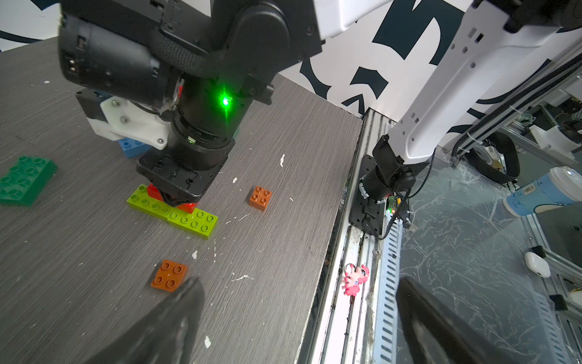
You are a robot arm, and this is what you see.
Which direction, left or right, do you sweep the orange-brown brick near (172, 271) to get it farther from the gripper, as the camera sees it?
left

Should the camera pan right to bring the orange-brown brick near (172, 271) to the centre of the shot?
no

